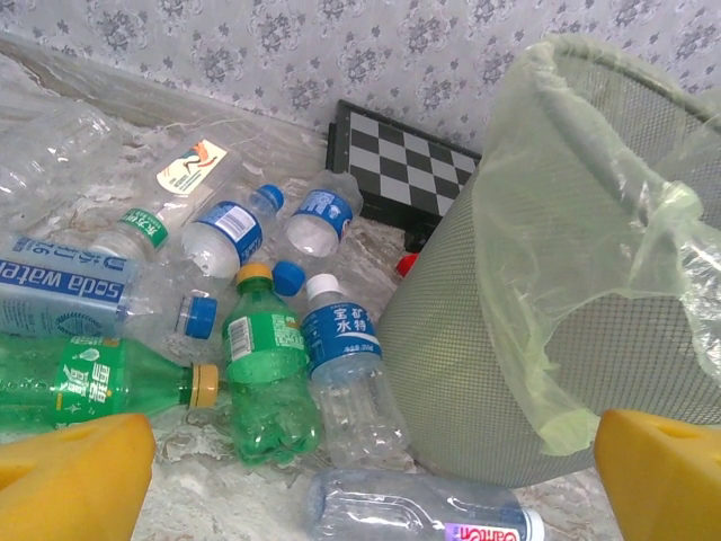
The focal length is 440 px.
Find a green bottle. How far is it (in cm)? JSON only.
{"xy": [265, 378], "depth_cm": 31.1}
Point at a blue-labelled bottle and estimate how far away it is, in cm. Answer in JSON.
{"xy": [349, 378], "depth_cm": 33.5}
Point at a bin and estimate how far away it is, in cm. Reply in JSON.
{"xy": [507, 337], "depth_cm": 23.9}
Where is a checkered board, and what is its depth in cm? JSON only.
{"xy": [407, 157], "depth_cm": 59.7}
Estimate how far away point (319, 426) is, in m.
0.319
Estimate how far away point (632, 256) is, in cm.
16.1
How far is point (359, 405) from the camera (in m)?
0.325
